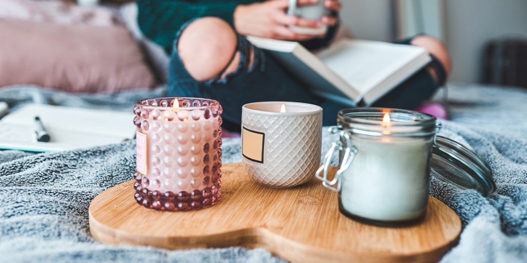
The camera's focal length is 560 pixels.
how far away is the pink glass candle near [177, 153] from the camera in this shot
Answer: 501 mm or so.
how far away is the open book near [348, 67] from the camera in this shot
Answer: 1004 mm or so.
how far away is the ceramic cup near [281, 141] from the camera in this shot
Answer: 544 mm or so.
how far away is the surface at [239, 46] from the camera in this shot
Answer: 849 mm or so.
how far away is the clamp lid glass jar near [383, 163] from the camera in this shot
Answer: 468 mm or so.
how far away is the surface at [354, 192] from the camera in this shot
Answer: 483 mm or so.
